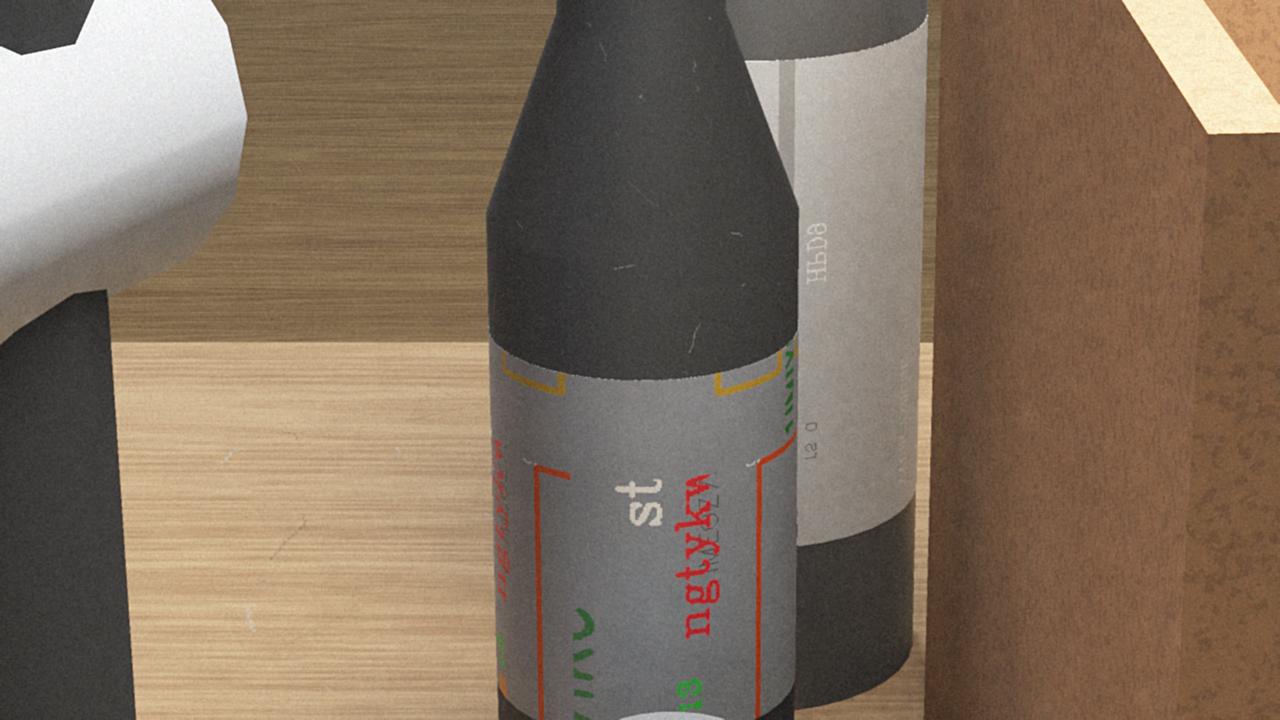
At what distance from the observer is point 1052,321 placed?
57.2 centimetres

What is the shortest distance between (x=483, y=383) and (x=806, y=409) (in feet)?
0.733

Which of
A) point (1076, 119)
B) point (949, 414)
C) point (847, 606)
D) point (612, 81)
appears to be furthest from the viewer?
point (847, 606)

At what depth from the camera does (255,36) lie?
4084 mm

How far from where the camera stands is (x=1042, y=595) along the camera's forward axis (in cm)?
59.0

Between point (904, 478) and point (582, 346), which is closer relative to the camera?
point (582, 346)

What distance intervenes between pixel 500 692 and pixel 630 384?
0.272 ft

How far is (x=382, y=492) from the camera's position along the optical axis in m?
0.889

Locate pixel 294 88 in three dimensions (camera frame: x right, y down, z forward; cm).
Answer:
(-38.4, -30.2, 389.0)

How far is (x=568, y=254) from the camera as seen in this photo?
25.34 inches

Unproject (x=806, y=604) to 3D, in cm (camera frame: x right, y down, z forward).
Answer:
(3.6, 5.4, 76.6)

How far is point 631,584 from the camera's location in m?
0.664

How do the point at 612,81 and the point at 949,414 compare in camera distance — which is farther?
the point at 949,414

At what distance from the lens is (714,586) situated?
0.668 metres

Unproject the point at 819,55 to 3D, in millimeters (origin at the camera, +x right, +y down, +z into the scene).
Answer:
(37, -63, 721)

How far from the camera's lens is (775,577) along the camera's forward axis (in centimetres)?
67.9

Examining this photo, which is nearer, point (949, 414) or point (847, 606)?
point (949, 414)

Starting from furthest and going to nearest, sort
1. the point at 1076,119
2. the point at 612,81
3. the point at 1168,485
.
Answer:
the point at 612,81 → the point at 1076,119 → the point at 1168,485

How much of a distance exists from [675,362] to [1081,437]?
0.394 feet

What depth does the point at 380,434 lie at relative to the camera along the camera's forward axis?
925 millimetres

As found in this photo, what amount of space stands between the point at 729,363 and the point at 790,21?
0.315 ft

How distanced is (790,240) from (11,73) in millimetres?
202
